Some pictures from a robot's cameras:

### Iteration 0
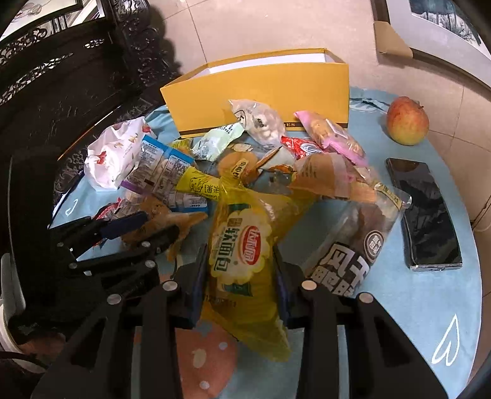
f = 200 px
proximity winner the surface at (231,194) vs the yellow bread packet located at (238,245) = the yellow bread packet located at (238,245)
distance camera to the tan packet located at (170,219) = 0.19 m

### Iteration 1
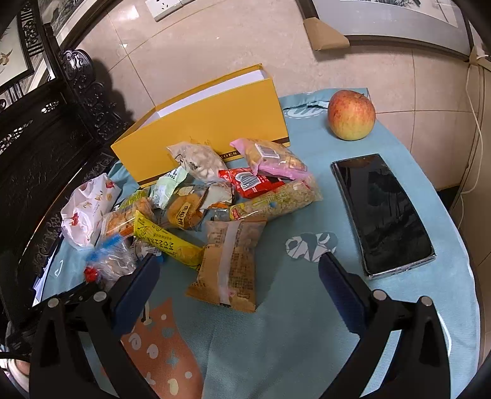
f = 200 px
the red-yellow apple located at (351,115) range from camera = 0.22 m
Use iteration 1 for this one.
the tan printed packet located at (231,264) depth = 0.16 m

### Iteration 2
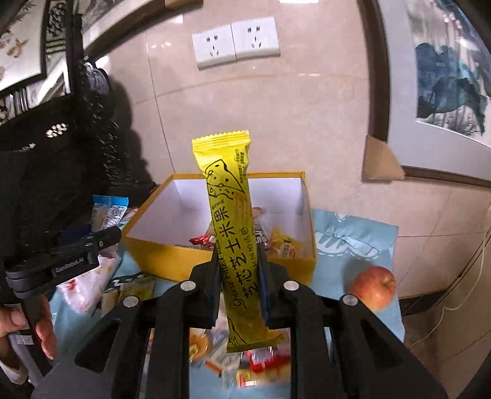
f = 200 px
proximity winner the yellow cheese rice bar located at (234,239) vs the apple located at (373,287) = the yellow cheese rice bar

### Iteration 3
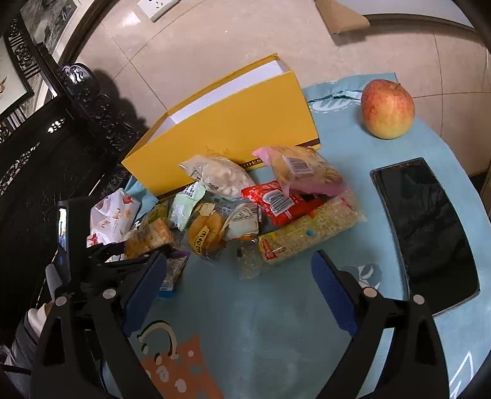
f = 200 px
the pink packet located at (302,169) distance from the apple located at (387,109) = 0.13 m
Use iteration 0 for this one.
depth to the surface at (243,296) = 0.09 m
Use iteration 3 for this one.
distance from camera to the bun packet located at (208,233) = 0.22 m

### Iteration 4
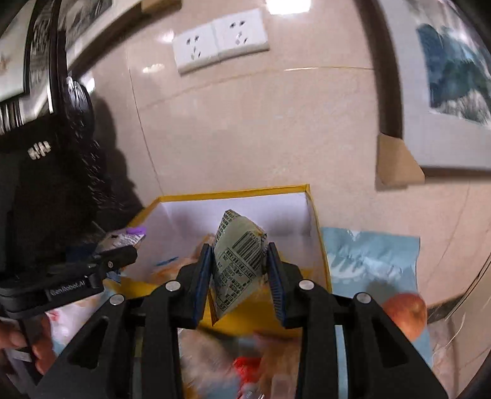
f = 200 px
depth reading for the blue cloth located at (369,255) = 0.28 m
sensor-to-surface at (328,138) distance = 0.30 m
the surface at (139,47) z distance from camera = 0.27 m
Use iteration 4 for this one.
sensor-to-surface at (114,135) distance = 0.40 m
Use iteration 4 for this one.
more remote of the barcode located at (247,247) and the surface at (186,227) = the surface at (186,227)
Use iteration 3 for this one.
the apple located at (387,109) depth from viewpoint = 0.16 m
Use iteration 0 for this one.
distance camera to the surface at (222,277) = 0.09 m
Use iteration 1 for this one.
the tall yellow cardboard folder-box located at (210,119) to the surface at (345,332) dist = 0.31 m
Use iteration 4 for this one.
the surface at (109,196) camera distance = 0.39 m
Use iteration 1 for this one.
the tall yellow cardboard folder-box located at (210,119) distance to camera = 0.28 m
